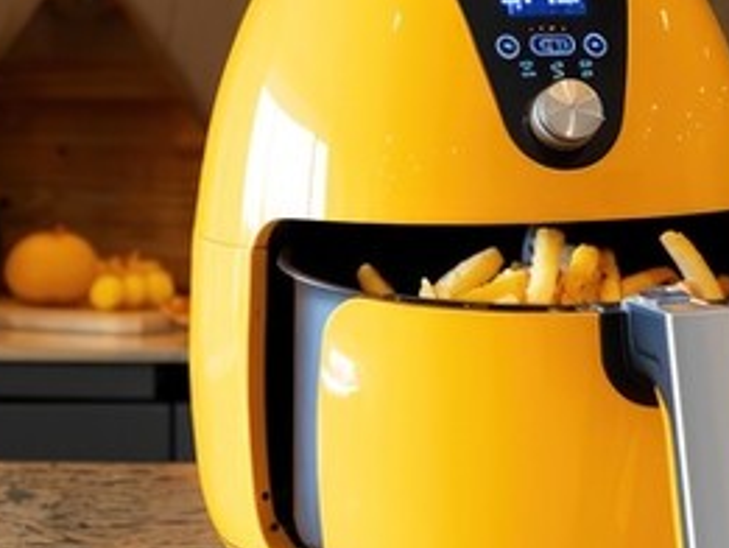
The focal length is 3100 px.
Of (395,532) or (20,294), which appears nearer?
(395,532)

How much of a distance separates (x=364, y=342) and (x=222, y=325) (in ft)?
0.55

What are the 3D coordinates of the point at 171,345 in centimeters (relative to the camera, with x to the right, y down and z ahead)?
(-19, 7, 304)

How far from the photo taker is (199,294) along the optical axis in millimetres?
1415

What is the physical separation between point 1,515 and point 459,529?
450mm

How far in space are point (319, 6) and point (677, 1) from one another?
16 cm

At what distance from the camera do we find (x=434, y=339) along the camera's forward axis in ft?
3.94

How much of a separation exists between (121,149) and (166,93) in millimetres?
85

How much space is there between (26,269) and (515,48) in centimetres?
199

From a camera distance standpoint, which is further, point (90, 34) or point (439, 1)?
point (90, 34)

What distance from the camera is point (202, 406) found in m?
1.41

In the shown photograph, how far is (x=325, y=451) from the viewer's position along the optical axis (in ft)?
4.11

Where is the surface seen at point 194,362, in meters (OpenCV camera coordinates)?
(-0.08, 0.04, 1.43)

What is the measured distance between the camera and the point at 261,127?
1.37 m

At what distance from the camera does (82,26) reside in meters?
3.51

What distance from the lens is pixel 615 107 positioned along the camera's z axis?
1.34 meters

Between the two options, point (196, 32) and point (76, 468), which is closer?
point (76, 468)

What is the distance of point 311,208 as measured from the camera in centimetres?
134

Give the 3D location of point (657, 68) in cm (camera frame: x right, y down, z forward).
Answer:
(13, -9, 136)

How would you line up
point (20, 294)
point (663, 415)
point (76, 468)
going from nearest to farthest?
point (663, 415) → point (76, 468) → point (20, 294)

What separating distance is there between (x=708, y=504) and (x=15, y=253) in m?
2.26

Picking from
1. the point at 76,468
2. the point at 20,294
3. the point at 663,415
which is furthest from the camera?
the point at 20,294

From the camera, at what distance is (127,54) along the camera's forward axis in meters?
3.51
